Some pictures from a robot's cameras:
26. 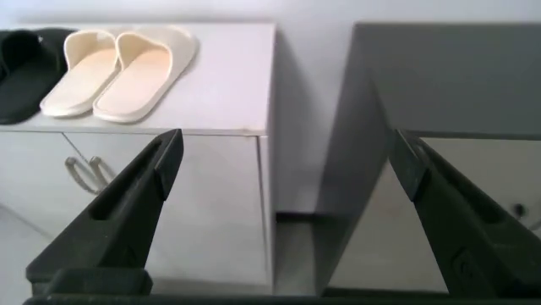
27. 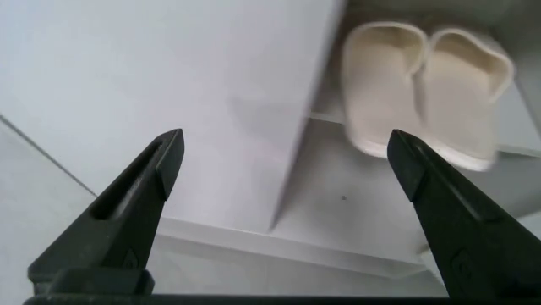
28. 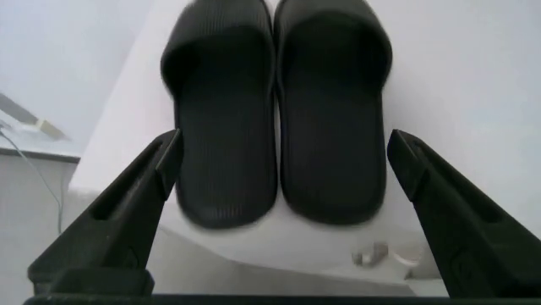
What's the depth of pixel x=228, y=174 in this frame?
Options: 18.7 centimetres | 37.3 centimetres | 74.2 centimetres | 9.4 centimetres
18.7 centimetres
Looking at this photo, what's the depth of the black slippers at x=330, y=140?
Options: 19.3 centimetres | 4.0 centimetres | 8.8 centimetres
19.3 centimetres
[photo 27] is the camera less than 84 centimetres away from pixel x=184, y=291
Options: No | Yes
Yes
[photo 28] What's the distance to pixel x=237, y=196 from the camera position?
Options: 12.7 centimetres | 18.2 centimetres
18.2 centimetres
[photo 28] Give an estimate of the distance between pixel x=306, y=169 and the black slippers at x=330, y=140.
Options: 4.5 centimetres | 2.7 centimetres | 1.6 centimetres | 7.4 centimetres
2.7 centimetres
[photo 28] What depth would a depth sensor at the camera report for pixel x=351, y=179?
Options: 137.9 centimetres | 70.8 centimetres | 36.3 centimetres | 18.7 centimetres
18.7 centimetres
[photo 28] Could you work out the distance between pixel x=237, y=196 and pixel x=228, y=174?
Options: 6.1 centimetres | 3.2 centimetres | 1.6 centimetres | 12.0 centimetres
1.6 centimetres
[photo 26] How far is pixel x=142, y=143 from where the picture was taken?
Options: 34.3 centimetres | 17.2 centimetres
34.3 centimetres
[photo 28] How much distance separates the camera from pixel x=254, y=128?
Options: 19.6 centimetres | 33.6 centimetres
19.6 centimetres
